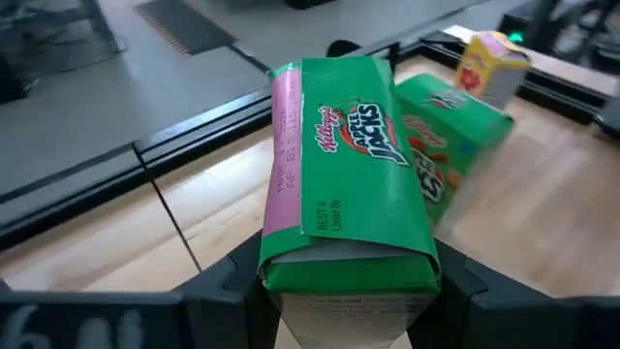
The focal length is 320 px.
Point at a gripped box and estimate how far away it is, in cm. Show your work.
Pixel: (348, 184)
Edges: (266, 202), (423, 202)
Apparent size = 423 - 266 = 157 px
True size ≈ 3.7 cm
Depth = focal length · true size / apparent size = 320 · 3.7 / 157 = 7.5 cm
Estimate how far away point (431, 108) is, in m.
0.198
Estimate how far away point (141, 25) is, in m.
3.090
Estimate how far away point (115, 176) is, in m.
0.368
